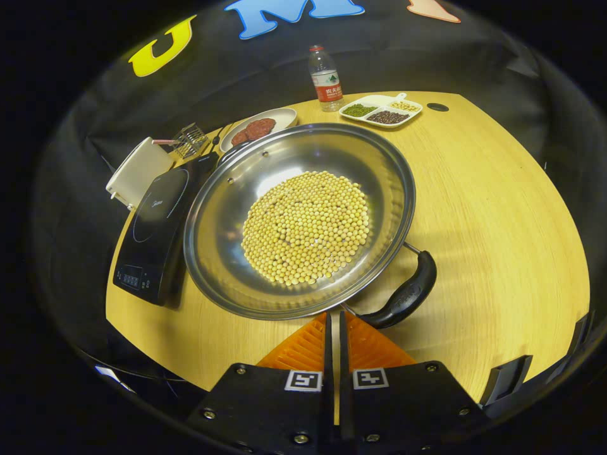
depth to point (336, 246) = 0.207 m
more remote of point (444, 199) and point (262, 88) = Point (262, 88)
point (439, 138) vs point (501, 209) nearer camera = Point (501, 209)
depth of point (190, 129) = 0.503 m
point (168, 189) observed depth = 0.357 m
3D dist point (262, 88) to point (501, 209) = 0.666 m
